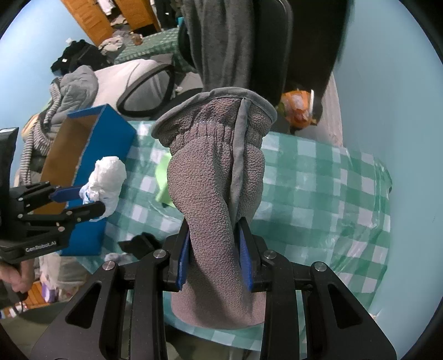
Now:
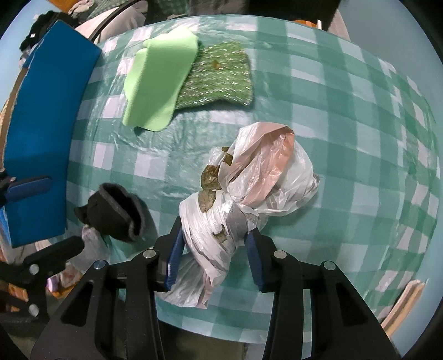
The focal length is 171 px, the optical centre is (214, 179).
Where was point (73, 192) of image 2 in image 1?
[112, 231]
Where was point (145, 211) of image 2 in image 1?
hidden
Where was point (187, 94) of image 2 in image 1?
hidden
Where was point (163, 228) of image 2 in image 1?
hidden
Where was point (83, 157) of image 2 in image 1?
[124, 210]
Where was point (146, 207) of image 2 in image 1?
hidden
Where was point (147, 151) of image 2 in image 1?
[169, 218]
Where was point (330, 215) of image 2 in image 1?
hidden
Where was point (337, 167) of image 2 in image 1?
[274, 236]
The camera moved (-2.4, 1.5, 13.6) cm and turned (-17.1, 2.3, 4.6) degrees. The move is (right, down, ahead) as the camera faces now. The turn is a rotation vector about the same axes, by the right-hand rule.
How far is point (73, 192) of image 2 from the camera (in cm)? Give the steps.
In image 1: (112, 231)
Lens distortion: too large to triangulate
Depth ≈ 17.9 cm
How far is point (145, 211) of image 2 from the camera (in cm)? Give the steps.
In image 1: hidden, so can't triangulate
Depth ≈ 15.5 cm
